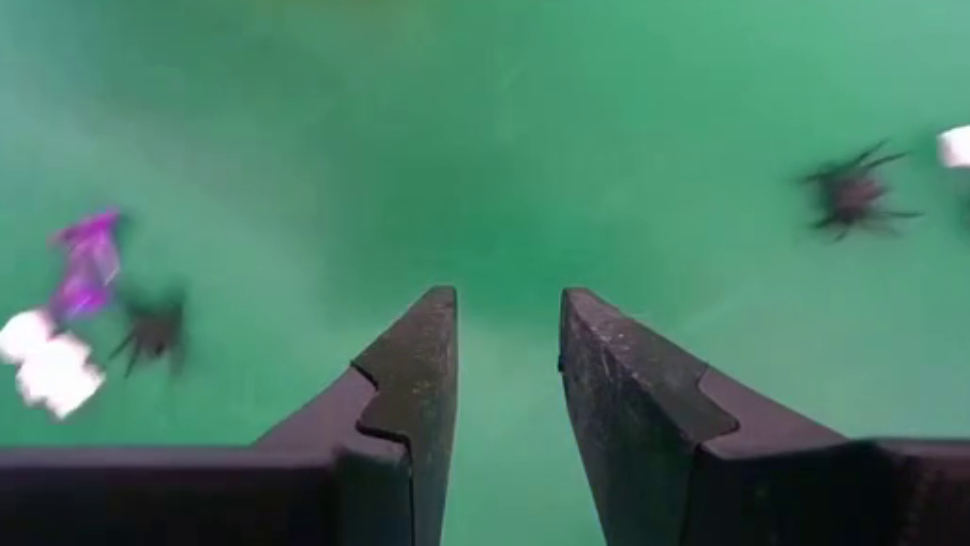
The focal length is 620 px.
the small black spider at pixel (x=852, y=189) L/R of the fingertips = Right.
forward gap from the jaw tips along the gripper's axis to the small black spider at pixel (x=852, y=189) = 8.7 cm.
